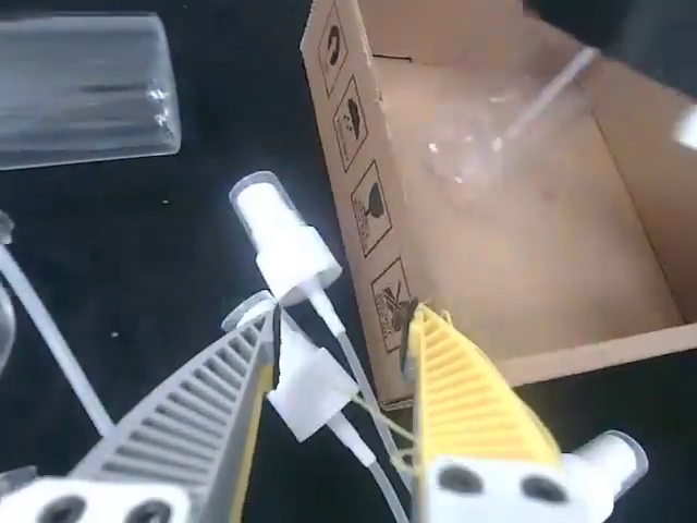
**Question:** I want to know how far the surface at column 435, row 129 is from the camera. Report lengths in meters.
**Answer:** 0.231 meters

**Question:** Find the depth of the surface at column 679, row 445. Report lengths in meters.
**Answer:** 0.203 meters

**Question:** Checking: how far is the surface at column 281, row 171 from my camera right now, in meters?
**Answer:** 0.197 meters

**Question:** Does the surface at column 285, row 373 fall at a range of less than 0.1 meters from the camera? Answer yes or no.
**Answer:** No

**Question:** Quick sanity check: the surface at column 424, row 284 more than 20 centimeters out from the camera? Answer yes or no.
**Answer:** No

